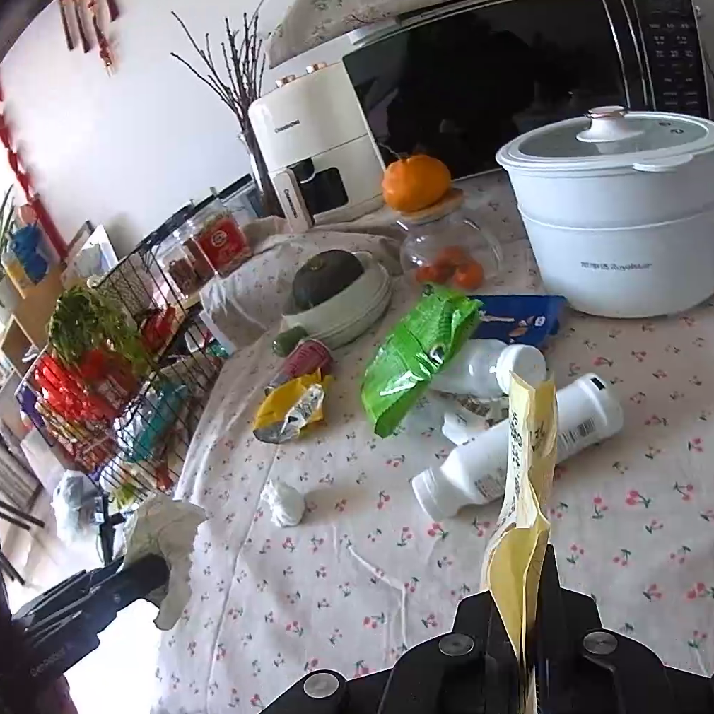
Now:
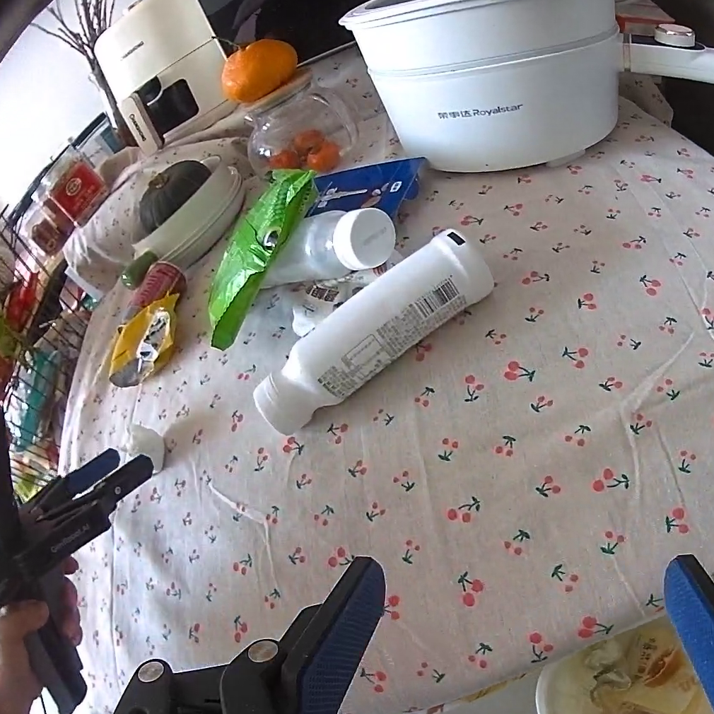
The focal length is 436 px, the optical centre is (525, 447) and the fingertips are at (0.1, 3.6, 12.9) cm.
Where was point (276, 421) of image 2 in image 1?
[432, 511]
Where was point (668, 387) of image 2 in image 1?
out of view
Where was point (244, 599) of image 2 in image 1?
[370, 647]
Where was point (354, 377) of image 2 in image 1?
[504, 485]
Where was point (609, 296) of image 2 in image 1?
[713, 441]
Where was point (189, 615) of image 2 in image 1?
[307, 651]
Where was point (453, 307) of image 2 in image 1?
[589, 439]
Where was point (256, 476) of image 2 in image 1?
[399, 550]
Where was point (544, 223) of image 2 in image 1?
[664, 372]
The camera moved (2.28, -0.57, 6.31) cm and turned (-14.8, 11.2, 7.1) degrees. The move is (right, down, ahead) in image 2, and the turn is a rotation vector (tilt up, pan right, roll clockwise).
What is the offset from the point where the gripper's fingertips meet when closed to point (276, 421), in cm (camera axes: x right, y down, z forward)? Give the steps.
In image 1: (432, 511)
Lens distortion: too large to triangulate
Depth by eye ≈ 23.2 cm
Right of the camera ≈ -15.1 cm
Down from the camera ≈ -1.5 cm
Offset = (right, down, depth) - fingertips = (-15.1, -1.5, 23.2) - (0.1, 3.6, 12.9) = (-15.2, -5.1, 10.3) cm
Is that point where the fingertips would close? no
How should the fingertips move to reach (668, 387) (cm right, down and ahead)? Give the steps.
In image 1: out of view, so can't triangulate
Depth by eye ≈ 22.5 cm
Right of the camera ≈ 7.7 cm
Down from the camera ≈ -3.2 cm
Offset = (right, down, depth) - fingertips = (7.7, -3.2, 22.5) - (0.1, 3.6, 12.9) = (7.6, -6.8, 9.6) cm
Is that point where the fingertips would close? no
